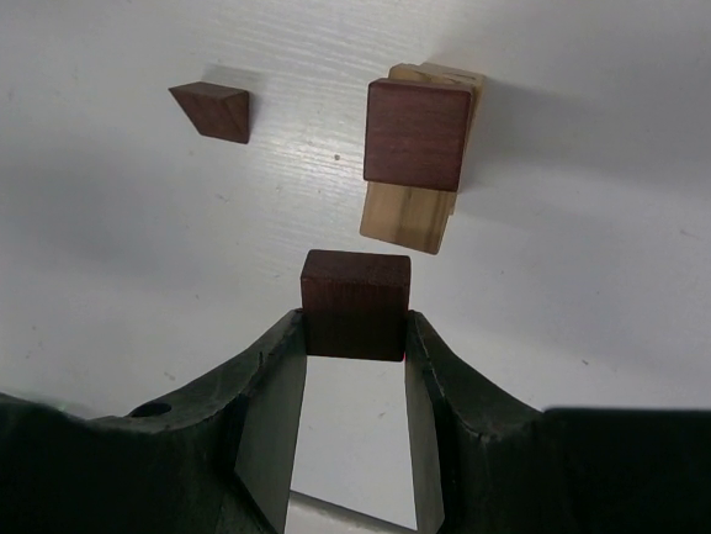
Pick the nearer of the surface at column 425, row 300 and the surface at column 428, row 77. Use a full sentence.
For the surface at column 425, row 300 versus the surface at column 428, row 77, closer to the camera is the surface at column 428, row 77.
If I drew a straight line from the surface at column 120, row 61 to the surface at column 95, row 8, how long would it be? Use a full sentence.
In the real scene, the surface at column 120, row 61 and the surface at column 95, row 8 are separated by 2.7 centimetres, point to point.
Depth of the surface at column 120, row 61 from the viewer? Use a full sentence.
The distance between the lens and the surface at column 120, row 61 is 26.8 centimetres.
